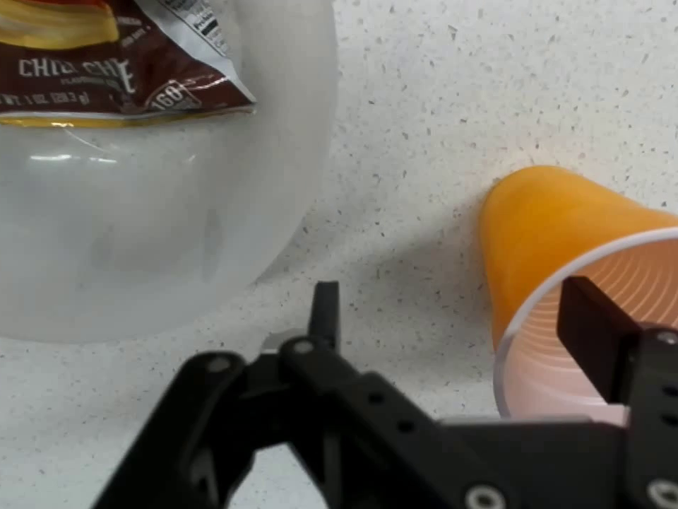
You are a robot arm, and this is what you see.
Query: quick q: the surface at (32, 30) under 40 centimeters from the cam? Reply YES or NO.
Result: YES
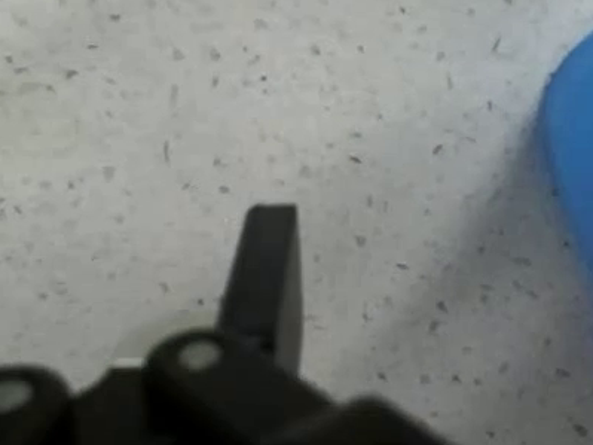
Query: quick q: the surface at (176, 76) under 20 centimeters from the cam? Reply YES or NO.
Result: NO
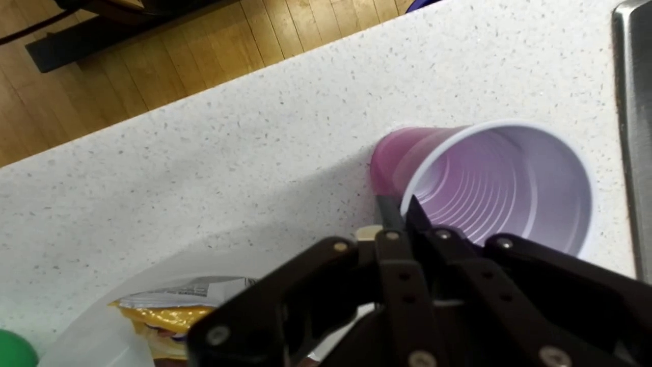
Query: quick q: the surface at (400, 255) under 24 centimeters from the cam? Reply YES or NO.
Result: YES
